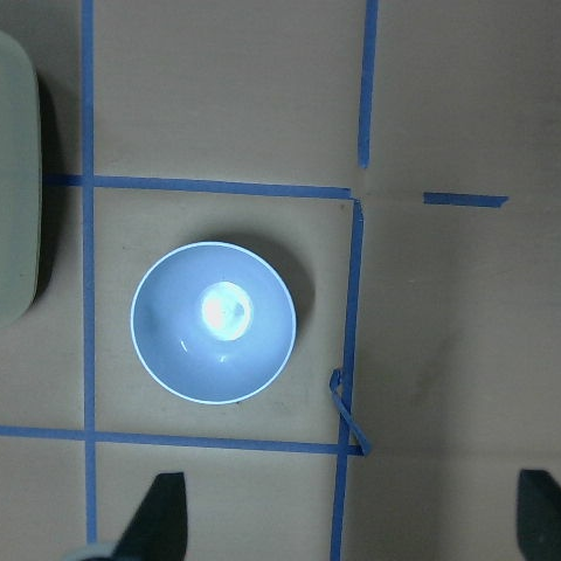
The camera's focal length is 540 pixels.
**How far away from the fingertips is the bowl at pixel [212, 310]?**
34.5cm

